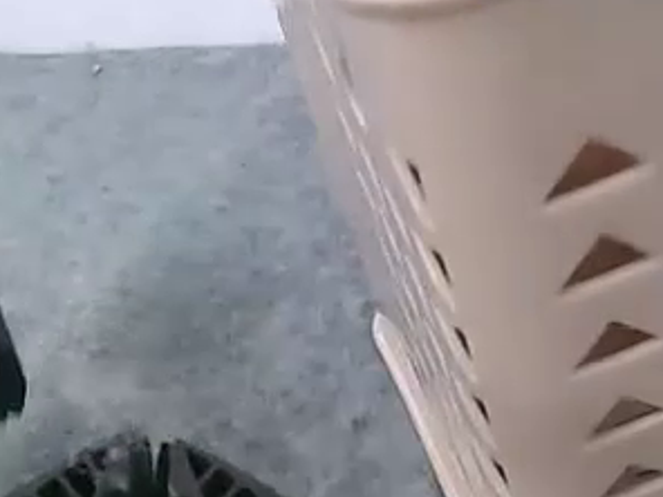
For this image, determine the depth of the spot at pixel x=36, y=57. Answer: Estimated at 0.53 metres.
For this image, determine the depth of the spot at pixel x=75, y=278. Answer: Estimated at 0.36 metres.
For this image, determine the depth of the spot at pixel x=249, y=209. Answer: Estimated at 0.37 metres.
